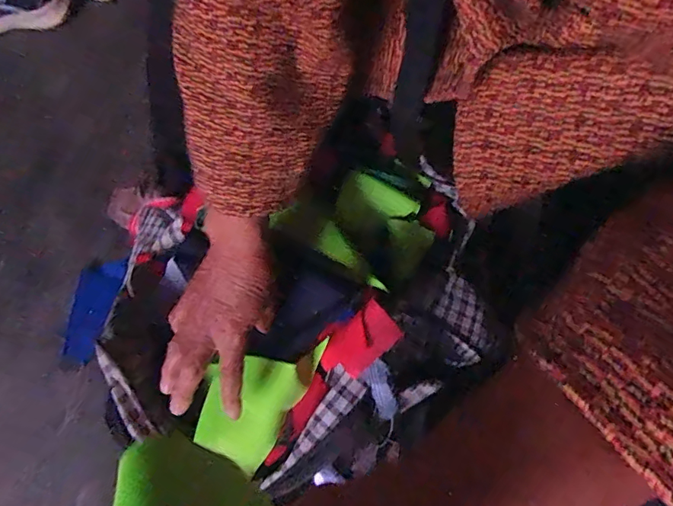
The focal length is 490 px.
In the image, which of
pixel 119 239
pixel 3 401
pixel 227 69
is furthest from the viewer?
pixel 119 239

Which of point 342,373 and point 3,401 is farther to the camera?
point 3,401

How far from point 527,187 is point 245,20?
0.214 m

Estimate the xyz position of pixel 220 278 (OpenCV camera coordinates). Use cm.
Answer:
(-9.8, 2.1, 41.1)

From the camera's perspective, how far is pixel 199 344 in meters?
0.413

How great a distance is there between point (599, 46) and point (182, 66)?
0.874 feet

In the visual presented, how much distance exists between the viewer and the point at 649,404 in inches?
5.86

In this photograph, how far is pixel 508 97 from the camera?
318mm

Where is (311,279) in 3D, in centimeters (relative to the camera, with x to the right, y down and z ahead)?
(-2.5, 2.7, 49.8)

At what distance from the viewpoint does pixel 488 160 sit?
335 mm

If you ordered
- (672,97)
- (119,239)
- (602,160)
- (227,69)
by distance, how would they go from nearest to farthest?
(672,97), (602,160), (227,69), (119,239)

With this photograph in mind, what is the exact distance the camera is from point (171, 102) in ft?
2.578

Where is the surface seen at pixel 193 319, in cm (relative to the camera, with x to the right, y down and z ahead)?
(-12.3, 5.7, 42.0)

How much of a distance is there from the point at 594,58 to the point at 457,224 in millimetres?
304

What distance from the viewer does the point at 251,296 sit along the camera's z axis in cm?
41.0

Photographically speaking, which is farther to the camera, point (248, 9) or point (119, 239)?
point (119, 239)

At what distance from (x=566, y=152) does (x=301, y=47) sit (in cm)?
18.9

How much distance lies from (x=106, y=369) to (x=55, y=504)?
32.9cm

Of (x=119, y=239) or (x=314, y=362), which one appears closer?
(x=314, y=362)

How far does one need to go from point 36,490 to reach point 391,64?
2.277 ft

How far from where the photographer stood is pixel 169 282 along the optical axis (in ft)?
1.772

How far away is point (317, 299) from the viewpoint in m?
0.495

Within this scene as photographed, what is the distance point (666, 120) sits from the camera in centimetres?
26.3
